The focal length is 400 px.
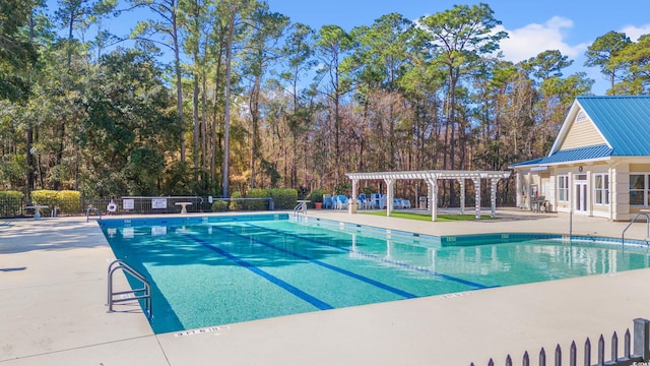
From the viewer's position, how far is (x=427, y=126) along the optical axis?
25.0 meters

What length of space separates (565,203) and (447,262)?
1192 centimetres

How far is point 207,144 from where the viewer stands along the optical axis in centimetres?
2392

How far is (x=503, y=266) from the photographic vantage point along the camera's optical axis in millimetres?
7922

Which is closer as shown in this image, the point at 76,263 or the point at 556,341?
the point at 556,341

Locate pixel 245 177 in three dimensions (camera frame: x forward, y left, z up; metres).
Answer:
(27.50, 5.43, 0.38)

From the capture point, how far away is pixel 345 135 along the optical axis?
24.5m

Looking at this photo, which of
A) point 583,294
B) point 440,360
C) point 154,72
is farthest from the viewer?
point 154,72

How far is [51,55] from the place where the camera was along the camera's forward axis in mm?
17219

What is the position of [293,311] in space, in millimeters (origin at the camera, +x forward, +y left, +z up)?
(5336, 423, -1698)

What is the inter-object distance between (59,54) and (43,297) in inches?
718

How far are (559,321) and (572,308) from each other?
577mm

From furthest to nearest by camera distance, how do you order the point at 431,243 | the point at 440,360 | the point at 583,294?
1. the point at 431,243
2. the point at 583,294
3. the point at 440,360

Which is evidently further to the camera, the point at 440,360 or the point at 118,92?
the point at 118,92

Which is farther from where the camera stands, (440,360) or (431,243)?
(431,243)

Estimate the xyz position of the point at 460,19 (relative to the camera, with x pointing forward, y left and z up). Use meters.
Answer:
(22.06, -7.41, 8.91)

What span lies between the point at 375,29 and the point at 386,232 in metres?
15.8

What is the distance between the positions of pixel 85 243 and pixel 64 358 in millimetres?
6747

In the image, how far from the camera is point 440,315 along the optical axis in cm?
412

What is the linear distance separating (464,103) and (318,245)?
19.7m

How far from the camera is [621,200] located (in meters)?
13.9

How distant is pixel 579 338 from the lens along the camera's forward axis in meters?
3.51

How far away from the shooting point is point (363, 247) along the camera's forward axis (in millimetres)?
10320
